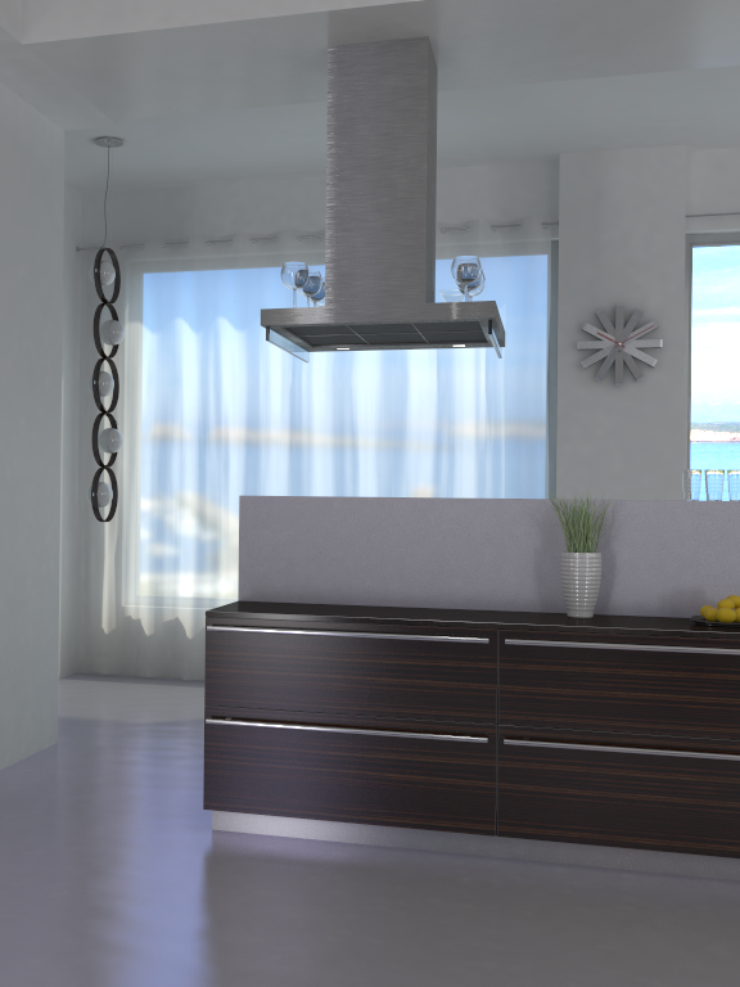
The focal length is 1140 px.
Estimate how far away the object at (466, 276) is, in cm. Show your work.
Edge pixels: (458, 256), (470, 300)
Real span: about 19.4 cm
Span in the image = sqrt((470 - 458)^2 + (300 - 256)^2) = 46 px
Depth = focal length * real span / span in the image = 1140 * 19.4 / 46 = 480.8 cm
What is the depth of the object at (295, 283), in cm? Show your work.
Edge pixels: (302, 262), (293, 306)
Real span: about 20.0 cm
Span in the image = sqrt((302 - 293)^2 + (306 - 262)^2) = 45 px
Depth = focal length * real span / span in the image = 1140 * 20.0 / 45 = 506.7 cm
